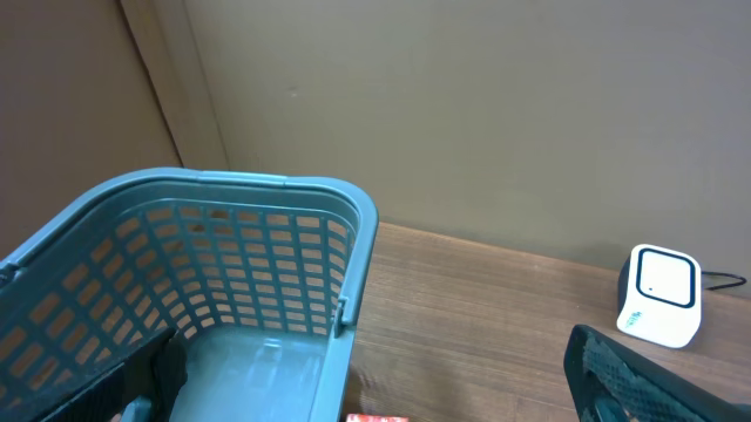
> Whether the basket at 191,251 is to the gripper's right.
no
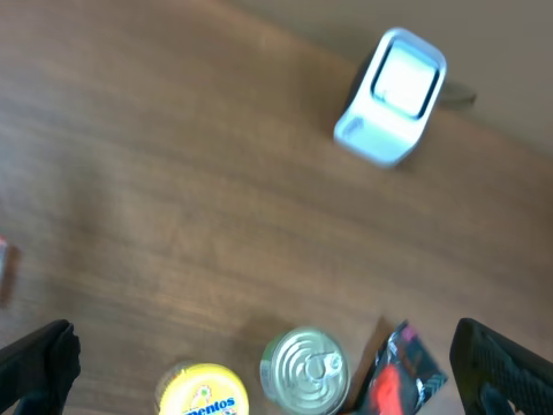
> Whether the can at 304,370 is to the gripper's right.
yes
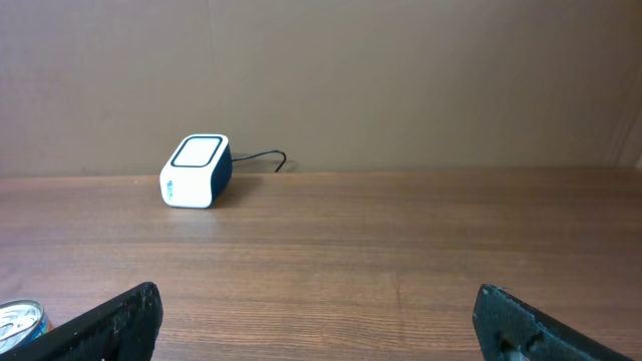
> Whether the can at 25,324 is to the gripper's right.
no
